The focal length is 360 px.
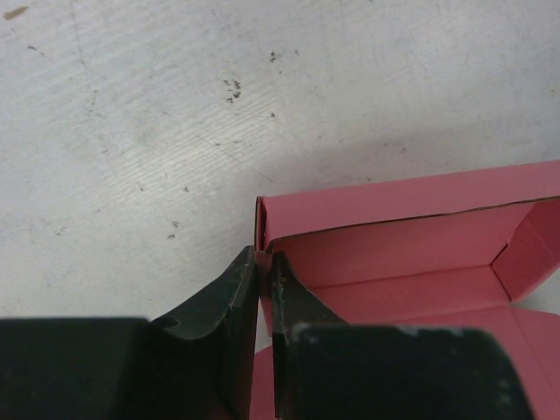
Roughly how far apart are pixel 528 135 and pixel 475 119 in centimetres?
3.1

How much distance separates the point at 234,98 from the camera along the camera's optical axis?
0.591ft

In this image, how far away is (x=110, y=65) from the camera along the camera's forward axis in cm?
17.6

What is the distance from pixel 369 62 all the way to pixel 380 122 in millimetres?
30

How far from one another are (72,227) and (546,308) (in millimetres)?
265

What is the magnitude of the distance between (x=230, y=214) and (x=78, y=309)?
100 mm

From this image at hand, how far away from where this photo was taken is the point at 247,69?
17.9cm

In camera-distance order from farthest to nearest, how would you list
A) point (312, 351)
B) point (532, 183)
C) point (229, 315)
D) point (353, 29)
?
point (353, 29) → point (532, 183) → point (229, 315) → point (312, 351)

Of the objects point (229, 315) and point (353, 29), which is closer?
point (229, 315)

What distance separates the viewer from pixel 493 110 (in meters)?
0.18

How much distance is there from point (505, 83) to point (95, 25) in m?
0.21

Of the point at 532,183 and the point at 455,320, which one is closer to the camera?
the point at 532,183

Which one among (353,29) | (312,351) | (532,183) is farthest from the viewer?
(353,29)

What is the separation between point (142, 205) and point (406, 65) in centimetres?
15.4

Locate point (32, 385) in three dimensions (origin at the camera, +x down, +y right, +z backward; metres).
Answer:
(0.015, -0.021, -0.029)

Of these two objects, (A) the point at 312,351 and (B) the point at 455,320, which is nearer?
(A) the point at 312,351

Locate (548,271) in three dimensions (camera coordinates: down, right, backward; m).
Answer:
(0.029, 0.125, -0.164)

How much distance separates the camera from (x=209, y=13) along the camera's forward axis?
0.573 feet

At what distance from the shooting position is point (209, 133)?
182mm

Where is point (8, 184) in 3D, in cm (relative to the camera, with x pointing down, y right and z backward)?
(-1.3, -14.1, -18.1)

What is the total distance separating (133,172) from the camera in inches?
7.20

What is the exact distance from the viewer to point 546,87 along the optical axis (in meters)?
0.18

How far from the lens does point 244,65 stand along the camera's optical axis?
0.585 feet
